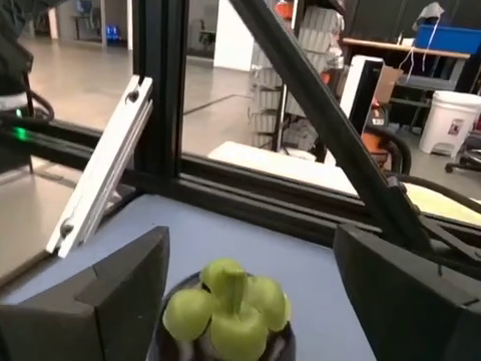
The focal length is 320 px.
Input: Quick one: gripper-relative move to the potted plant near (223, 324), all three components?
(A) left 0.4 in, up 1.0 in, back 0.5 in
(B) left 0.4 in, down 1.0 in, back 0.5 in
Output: B
